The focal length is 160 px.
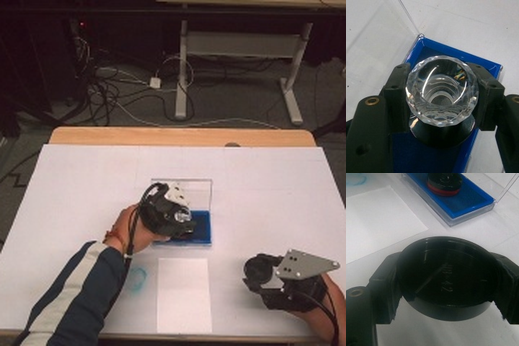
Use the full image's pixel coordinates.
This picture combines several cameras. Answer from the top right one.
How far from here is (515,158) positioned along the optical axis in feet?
0.211

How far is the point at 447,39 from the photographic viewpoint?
17.3cm

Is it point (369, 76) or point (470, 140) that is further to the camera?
point (369, 76)

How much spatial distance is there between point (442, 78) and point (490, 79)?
3.0 cm

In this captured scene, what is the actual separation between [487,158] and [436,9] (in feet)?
0.553

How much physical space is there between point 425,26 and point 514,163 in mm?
159

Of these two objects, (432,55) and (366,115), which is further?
(432,55)

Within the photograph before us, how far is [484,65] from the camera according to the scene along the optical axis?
0.473 feet

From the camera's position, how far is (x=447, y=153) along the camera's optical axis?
0.390ft

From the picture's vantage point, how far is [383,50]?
17.1 centimetres

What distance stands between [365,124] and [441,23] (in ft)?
0.499

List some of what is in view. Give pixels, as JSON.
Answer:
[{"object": "open clear case", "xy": [348, 54]}]

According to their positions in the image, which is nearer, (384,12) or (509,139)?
(509,139)

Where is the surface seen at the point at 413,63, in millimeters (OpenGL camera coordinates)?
(-18, 21, -147)

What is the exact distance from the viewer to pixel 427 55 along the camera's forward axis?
0.150 metres

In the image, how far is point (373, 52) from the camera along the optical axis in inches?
6.70

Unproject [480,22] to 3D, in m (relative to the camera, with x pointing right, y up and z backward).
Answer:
(0.055, 0.073, -0.180)

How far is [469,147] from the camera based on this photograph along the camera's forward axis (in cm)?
11.8
